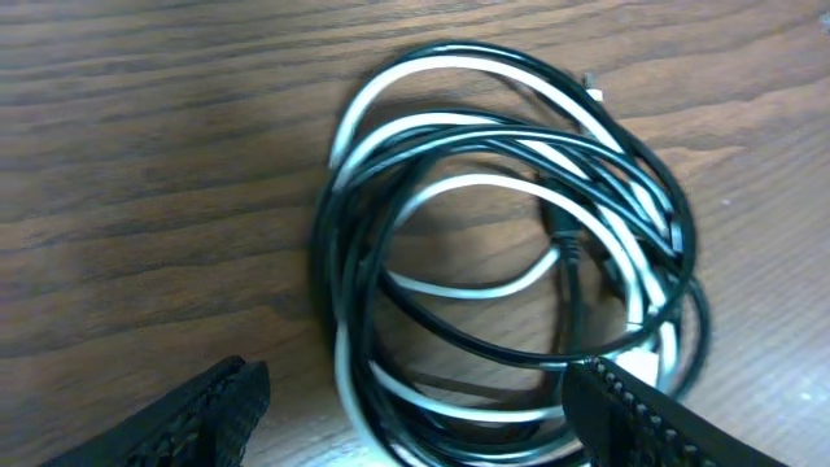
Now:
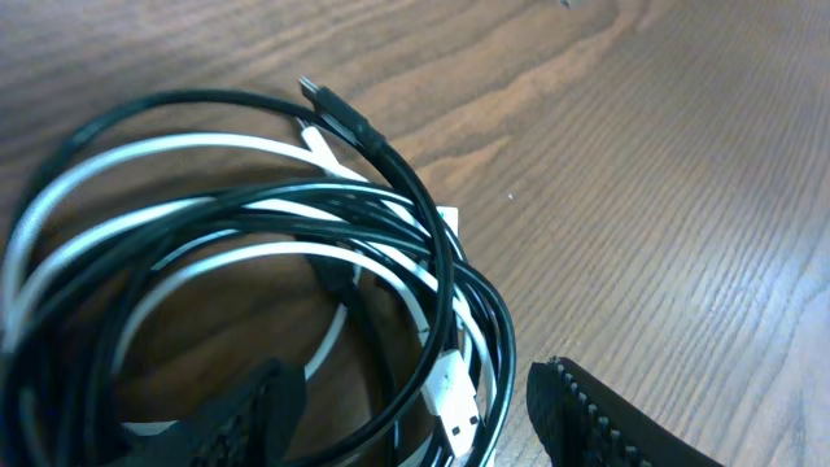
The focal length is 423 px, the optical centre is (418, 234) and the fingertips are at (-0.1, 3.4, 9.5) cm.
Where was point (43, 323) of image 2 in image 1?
[369, 176]
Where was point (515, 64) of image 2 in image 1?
[765, 80]
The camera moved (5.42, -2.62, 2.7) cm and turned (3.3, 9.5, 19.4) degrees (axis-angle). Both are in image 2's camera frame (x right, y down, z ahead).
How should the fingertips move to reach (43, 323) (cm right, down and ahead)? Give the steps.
Same point in image 1: (369, 176)
Lens distortion: small
Corrected for the turn = (369, 176) rotated by (-3.3, -9.5, -19.4) degrees = (284, 231)
Disparity in x = 284 - 43 = 241 px
Pixels from centre = 284 - 418 = -134 px
Depth = (focal length * move right - pixels from centre * move ahead) / disparity = (423 * 5.42 - (-134) * 2.7) / 241 = (2292.66 - (-361.8)) / 241 = 2654.46 / 241 = 11.0 cm
Right of the camera ~ -9.9 cm
Down from the camera ~ 2.4 cm
From the fingertips = (right, down, depth) - fingertips = (-9.9, 2.4, 11.0) - (-0.1, 3.4, 9.5) = (-9.8, -1.0, 1.5) cm
Is that point where the fingertips would close? no
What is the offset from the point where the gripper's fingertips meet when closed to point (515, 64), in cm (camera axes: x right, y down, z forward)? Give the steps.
Same point in image 1: (765, 80)
Lens distortion: small
Corrected for the turn = (765, 80) rotated by (-3.3, -9.5, -19.4) degrees = (600, 38)
Disparity in x = 600 - 515 = 85 px
Pixels from centre = 600 - 418 = 182 px
Depth = (focal length * move right - pixels from centre * move ahead) / disparity = (423 * 5.42 - 182 * 2.7) / 85 = (2292.66 - 491.4) / 85 = 1801.26 / 85 = 21.2 cm
Right of the camera = (x - centre x) * depth / focal length = (515 - 418) * 21.2 / 423 = 4.9 cm
Down from the camera = (y - centre y) * depth / focal length = (64 - 234) * 21.2 / 423 = -8.5 cm
From the fingertips = (right, down, depth) - fingertips = (4.9, -8.5, 21.2) - (-0.1, 3.4, 9.5) = (5.0, -11.9, 11.7) cm
Is that point where the fingertips would close? no
